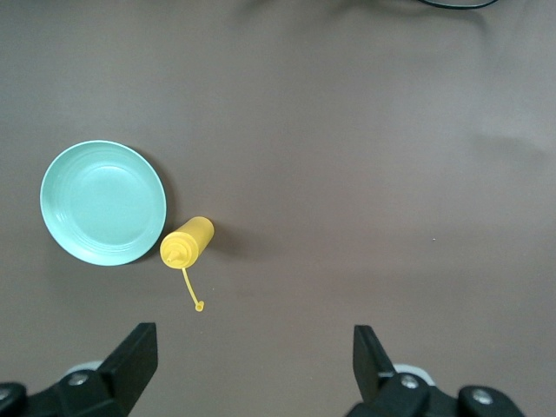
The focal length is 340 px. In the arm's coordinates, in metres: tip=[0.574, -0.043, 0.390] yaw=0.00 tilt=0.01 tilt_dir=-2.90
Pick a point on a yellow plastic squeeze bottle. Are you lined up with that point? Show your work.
Yellow plastic squeeze bottle: pixel (182, 247)
Where the gripper would land: (272, 218)
Error right in the picture ≈ -0.108 m
Error up in the picture ≈ -0.014 m
Picture right, in the arm's axes = (cos(yaw), sin(yaw)) = (cos(0.00), sin(0.00)) = (1.000, 0.000)
Picture up, in the arm's axes = (-sin(yaw), cos(yaw)) = (0.000, 1.000)
Move = error right * picture right + error up * picture up = -0.108 * (1.000, 0.000) + (-0.014) * (0.000, 1.000) = (-0.108, -0.014) m
New position = tip + move = (0.574, -0.043) + (-0.108, -0.014) = (0.466, -0.057) m
Distance to move = sqrt((-0.108)^2 + (-0.014)^2) = 0.109 m
Lined up (within 0.02 m)? 0.109 >= 0.02, so no
